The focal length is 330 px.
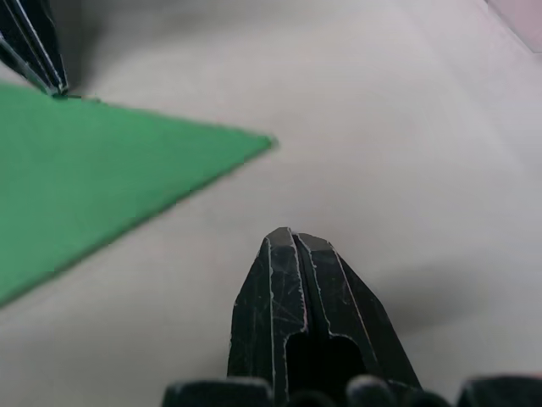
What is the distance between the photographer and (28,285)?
0.294 feet

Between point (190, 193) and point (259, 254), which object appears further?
point (190, 193)

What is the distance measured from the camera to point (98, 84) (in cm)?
12.0

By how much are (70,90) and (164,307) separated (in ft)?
0.284

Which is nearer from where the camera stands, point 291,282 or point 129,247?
point 291,282

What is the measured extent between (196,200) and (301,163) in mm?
39

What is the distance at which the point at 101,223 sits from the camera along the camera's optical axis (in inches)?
3.86

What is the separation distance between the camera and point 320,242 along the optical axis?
81 millimetres

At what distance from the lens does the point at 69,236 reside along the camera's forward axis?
0.314ft

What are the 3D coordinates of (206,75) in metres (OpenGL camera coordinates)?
(-0.025, 0.048, -0.126)

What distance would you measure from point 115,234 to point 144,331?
0.097 feet

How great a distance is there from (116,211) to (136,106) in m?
0.041

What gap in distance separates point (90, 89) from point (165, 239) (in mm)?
65

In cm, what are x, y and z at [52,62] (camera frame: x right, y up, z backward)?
(-7.1, 4.5, -10.6)

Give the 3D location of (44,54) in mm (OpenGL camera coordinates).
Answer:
(-74, 47, -106)

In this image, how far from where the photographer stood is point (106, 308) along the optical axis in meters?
0.090

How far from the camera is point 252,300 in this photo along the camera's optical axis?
0.066 m

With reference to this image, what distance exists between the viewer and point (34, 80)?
10.9cm

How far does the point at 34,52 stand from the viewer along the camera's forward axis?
0.105 m

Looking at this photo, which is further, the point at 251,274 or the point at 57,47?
the point at 57,47

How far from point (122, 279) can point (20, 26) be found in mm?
87
